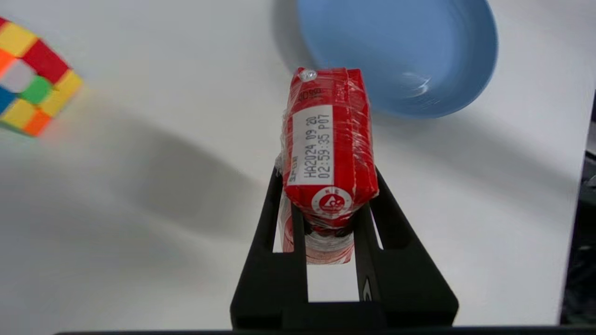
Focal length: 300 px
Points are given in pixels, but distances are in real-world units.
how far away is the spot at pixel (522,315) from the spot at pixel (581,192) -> 15.1 cm
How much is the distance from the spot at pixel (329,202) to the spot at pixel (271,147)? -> 17.3 cm
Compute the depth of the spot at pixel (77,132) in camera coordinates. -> 22.8 cm
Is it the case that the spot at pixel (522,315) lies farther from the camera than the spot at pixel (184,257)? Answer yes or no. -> yes
